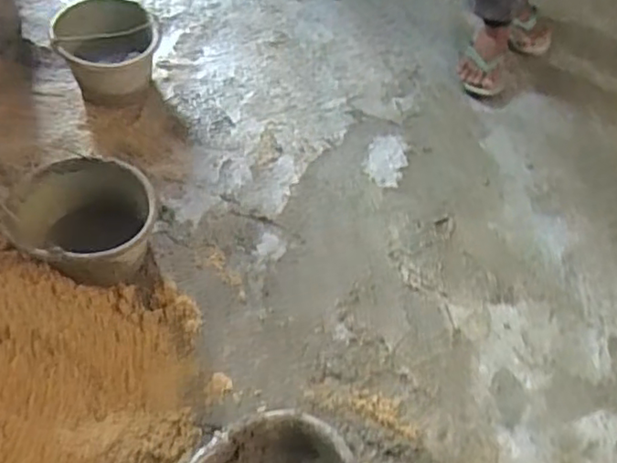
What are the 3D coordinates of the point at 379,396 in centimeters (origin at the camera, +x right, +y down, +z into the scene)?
(12.2, 28.3, 109.9)

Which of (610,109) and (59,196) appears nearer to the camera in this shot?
(59,196)

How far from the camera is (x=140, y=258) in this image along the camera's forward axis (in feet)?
4.058

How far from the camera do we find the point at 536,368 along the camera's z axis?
113.7 cm

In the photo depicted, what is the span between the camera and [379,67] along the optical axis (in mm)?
1615

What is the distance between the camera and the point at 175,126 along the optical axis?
1.505 metres

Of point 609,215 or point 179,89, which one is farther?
point 179,89

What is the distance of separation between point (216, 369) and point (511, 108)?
924 mm

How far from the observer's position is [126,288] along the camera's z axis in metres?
1.202

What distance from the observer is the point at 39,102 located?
1.453 meters

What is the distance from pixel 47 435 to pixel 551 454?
792mm

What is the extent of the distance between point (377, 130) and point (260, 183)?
31.4 cm

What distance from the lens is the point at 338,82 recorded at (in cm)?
156.5

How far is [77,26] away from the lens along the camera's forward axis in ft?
4.569

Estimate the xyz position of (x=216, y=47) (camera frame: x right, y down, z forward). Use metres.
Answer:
(-0.239, -0.476, 1.649)

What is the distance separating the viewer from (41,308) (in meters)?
1.086

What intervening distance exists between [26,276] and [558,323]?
3.220ft

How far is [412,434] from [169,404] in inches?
16.08

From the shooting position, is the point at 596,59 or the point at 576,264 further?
the point at 596,59

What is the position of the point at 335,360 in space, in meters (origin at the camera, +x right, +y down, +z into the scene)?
(0.047, 0.230, 1.135)

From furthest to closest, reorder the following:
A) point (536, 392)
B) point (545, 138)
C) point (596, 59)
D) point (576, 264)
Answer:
point (596, 59) > point (545, 138) > point (576, 264) > point (536, 392)

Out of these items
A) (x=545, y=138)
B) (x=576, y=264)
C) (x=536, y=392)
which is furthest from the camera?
(x=545, y=138)

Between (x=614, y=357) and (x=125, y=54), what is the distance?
1151mm
